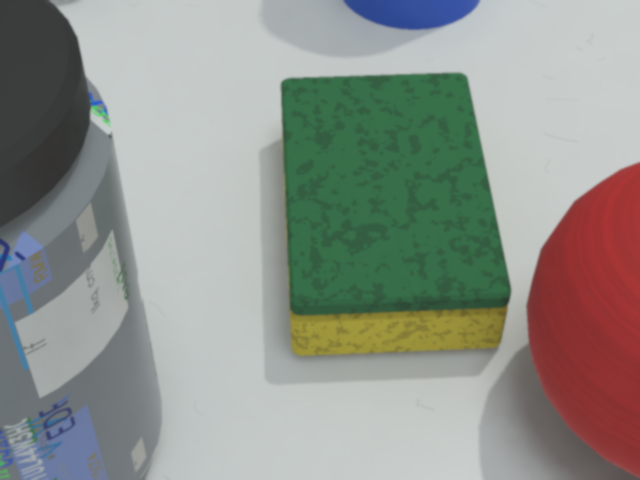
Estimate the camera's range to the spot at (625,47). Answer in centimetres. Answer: 39.0 cm
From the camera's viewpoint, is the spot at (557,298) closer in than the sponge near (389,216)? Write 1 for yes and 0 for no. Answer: 1
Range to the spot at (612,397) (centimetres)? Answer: 24.3 cm
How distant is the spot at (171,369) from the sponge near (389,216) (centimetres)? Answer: 7.1 cm
